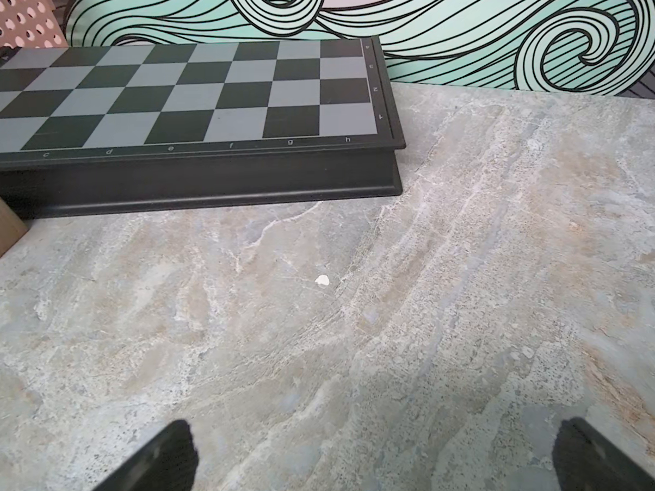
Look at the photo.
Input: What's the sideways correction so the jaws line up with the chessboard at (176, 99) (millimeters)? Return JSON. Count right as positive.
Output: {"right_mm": -152}
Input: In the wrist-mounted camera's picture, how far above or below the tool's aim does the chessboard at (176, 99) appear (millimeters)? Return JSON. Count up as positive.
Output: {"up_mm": 46}
